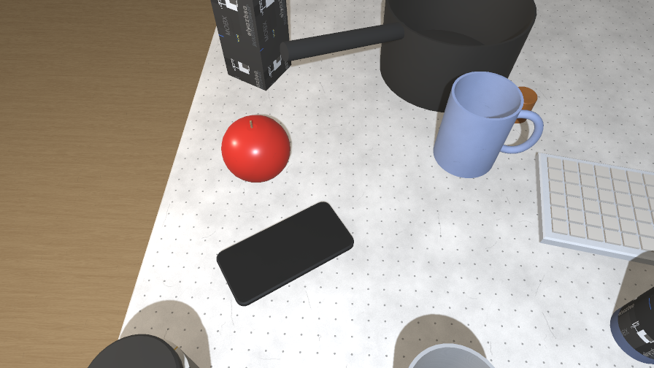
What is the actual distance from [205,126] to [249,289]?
25.7cm

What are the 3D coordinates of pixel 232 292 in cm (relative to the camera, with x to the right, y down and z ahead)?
(-10.0, 11.5, 45.9)

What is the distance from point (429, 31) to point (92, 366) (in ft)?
2.175

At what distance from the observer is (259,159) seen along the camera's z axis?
0.496 meters

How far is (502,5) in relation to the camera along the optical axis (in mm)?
645

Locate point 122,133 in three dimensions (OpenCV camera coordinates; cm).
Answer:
(-70.9, -17.6, 149.9)

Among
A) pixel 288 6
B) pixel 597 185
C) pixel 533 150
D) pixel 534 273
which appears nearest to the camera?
pixel 534 273

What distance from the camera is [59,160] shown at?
4.692 ft

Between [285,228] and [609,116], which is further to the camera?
[609,116]

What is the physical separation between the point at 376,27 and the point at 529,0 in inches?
8.96

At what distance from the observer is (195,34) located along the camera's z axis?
182.0 centimetres

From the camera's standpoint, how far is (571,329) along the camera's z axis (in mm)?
444

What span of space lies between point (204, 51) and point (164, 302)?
1.493 metres

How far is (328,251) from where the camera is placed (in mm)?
486

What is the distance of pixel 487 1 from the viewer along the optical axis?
0.661 m

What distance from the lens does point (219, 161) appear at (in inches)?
22.46

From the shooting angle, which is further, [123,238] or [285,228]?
[123,238]
